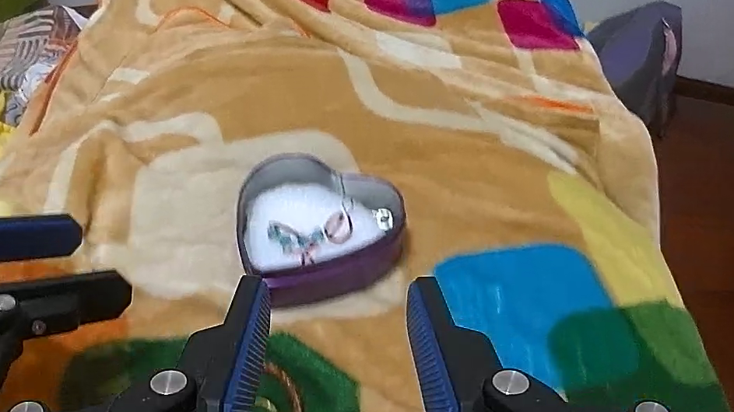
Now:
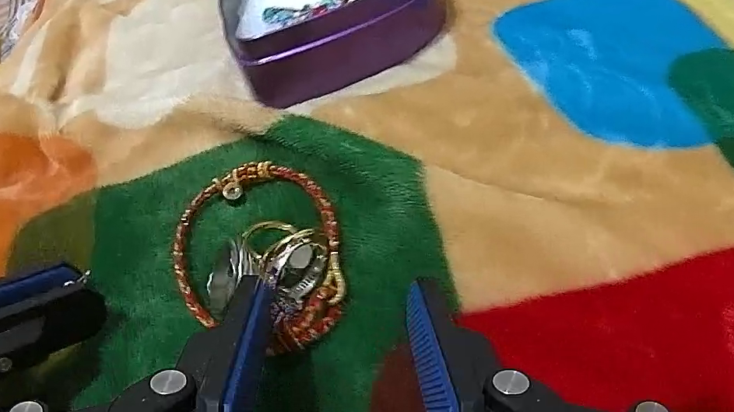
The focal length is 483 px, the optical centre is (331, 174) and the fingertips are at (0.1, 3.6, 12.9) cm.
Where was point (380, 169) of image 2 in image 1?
[334, 382]
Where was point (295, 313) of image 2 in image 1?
out of view
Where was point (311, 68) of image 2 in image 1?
[298, 291]
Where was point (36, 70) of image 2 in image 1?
[67, 200]
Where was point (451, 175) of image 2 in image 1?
[377, 395]
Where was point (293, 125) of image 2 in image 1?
[282, 340]
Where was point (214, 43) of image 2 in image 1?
[223, 228]
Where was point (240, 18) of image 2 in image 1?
[248, 222]
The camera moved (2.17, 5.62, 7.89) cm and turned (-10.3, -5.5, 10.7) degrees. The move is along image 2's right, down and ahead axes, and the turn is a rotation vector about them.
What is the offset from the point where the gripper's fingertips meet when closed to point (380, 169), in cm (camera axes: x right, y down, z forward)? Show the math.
Same point in image 1: (334, 382)
Lens distortion: too large to triangulate
Depth ≈ 13.9 cm
Right of the camera = (x - centre x) · depth / focal length = (380 - 331) · 13.9 / 483 = 1.4 cm
Down from the camera = (y - centre y) · depth / focal length = (169 - 174) · 13.9 / 483 = -0.1 cm
From the fingertips = (right, down, depth) - fingertips = (1.4, -0.1, 13.9) - (0.1, 3.6, 12.9) = (1.3, -3.7, 1.0) cm
Is that point where the fingertips would close? no
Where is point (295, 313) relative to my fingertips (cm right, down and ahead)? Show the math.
Same point in image 1: out of view, so can't triangulate
Depth ≈ 12.3 cm
Right of the camera ≈ -0.9 cm
Down from the camera ≈ 3.7 cm
From the fingertips = (right, down, depth) - fingertips = (-0.9, 3.7, 12.3) - (0.1, 3.6, 12.9) = (-1.0, 0.1, -0.6) cm
Is that point where the fingertips would close? yes
